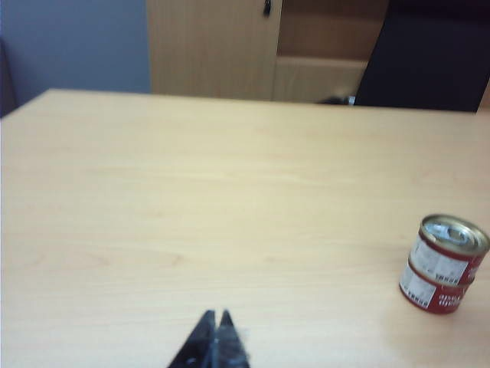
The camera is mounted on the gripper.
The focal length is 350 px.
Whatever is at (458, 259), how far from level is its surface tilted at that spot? 82 deg
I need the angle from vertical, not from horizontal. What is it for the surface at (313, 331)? 90 deg
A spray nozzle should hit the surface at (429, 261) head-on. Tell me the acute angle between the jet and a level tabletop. 5 deg
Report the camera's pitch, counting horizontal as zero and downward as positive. 28 deg
